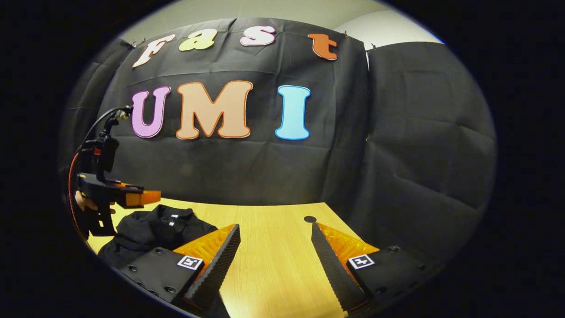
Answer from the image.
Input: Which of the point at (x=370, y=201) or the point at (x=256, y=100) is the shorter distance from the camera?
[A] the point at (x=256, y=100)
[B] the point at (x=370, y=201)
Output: [A] the point at (x=256, y=100)
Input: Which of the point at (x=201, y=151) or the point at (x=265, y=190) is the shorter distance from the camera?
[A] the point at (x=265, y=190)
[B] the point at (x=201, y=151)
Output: [B] the point at (x=201, y=151)
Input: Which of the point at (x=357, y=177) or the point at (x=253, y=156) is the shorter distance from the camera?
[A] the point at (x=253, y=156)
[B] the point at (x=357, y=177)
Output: [A] the point at (x=253, y=156)
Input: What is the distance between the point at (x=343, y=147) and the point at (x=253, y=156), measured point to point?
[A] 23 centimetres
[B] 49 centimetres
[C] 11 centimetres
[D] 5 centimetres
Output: [B] 49 centimetres
